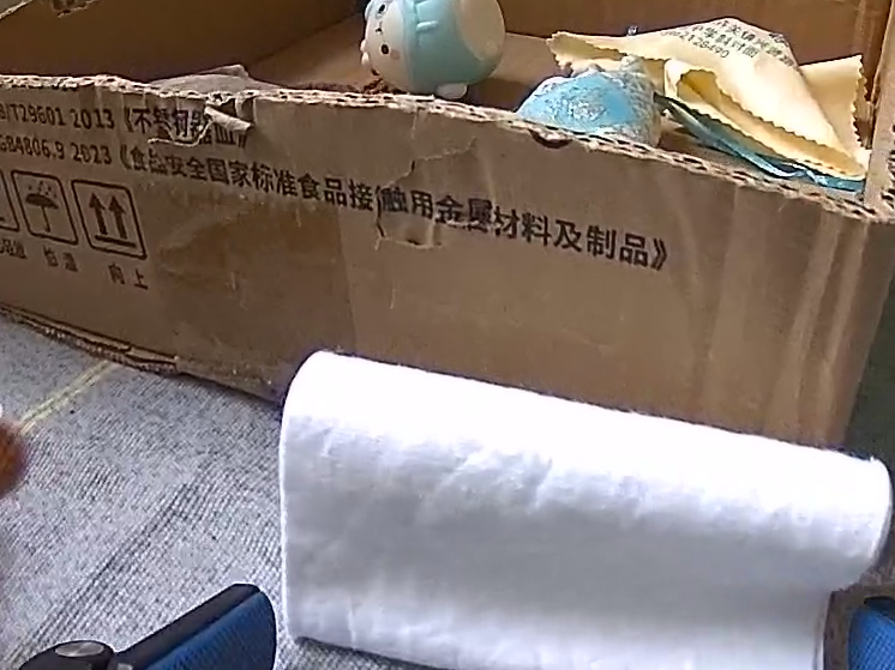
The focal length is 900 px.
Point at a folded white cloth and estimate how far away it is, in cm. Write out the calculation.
Position in the image: (572, 530)
Endpoints: (279, 491), (830, 598)
Size in the image = sqrt((830 - 279)^2 + (598 - 491)^2) = 561 px
True size ≈ 9.2 cm
Depth = focal length * true size / size in the image = 900 * 9.2 / 561 = 14.8 cm
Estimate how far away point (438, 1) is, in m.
0.27
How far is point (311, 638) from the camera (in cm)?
15.2
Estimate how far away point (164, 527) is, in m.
0.17
